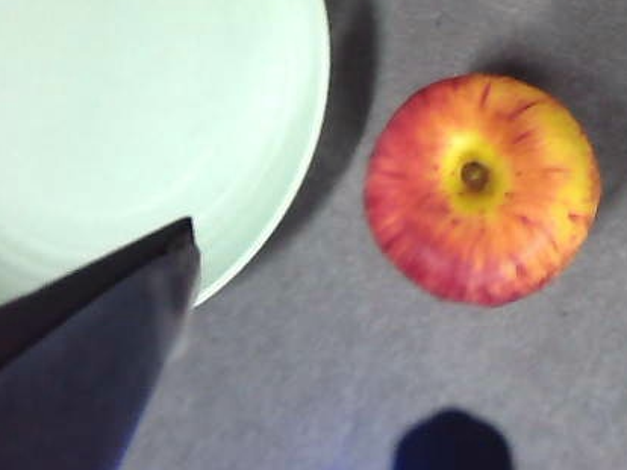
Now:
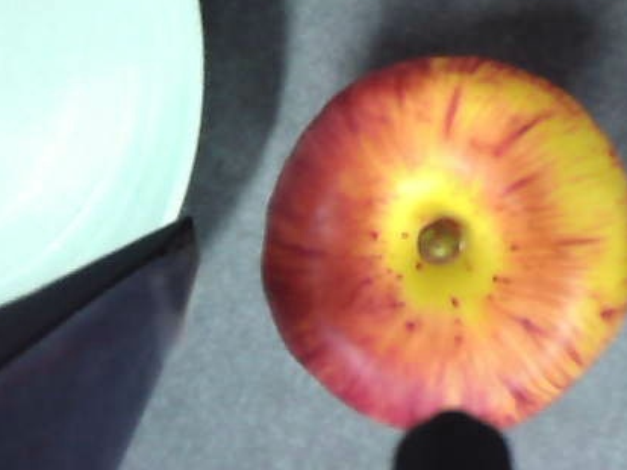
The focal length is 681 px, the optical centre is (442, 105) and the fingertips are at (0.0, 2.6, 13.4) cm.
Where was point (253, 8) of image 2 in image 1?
[356, 56]
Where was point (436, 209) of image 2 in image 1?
[473, 155]
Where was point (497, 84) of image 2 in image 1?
[513, 83]
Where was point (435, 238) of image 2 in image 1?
[473, 168]
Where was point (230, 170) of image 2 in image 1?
[330, 166]
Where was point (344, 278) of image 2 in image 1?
[416, 191]
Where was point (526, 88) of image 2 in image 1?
[530, 87]
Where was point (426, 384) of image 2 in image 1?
[462, 257]
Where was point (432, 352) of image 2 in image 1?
[466, 238]
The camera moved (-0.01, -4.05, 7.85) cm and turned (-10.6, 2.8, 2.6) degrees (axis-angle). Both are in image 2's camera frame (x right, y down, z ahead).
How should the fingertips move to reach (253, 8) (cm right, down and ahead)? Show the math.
Same point in image 1: (356, 56)
Lens distortion: small
Corrected for the turn = (356, 56) rotated by (10.6, -2.8, -2.6) degrees = (314, -70)
Shift in y = -70 - 8 = -78 px
Pixels from centre = -70 - 105 = -175 px
Depth = (focal length · move down - pixels from centre · move ahead) / shift = (681 · (-4.05) - (-175) · 7.85) / (-78) = (-2758.05 - (-1373.75)) / (-78) = -1384.3 / (-78) = 17.7 cm
Right of the camera = (x - centre x) · depth / focal length = (253 - 442) · 17.7 / 681 = -4.9 cm
Down from the camera = (y - centre y) · depth / focal length = (8 - 105) · 17.7 / 681 = -2.5 cm
From the fingertips = (right, down, depth) - fingertips = (-4.9, -2.5, 17.7) - (0.0, 2.6, 13.4) = (-4.9, -5.1, 4.3) cm
If I closed now, would that point be between the fingertips? no
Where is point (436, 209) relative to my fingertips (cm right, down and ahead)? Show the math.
Same point in image 1: (473, 155)
Lens distortion: small
Corrected for the turn = (473, 155) rotated by (10.6, -2.8, -2.6) degrees = (439, 28)
Shift in y = 28 - 209 = -181 px
Pixels from centre = 28 - 105 = -77 px
Depth = (focal length · move down - pixels from centre · move ahead) / shift = (681 · (-4.05) - (-77) · 7.85) / (-181) = (-2758.05 - (-604.45)) / (-181) = -2153.6 / (-181) = 11.9 cm
Right of the camera = (x - centre x) · depth / focal length = (436 - 442) · 11.9 / 681 = -0.1 cm
Down from the camera = (y - centre y) · depth / focal length = (209 - 105) · 11.9 / 681 = 1.8 cm
From the fingertips = (right, down, depth) - fingertips = (-0.1, 1.8, 11.9) - (0.0, 2.6, 13.4) = (-0.1, -0.8, -1.5) cm
If I closed now, would that point be between the fingertips? maybe
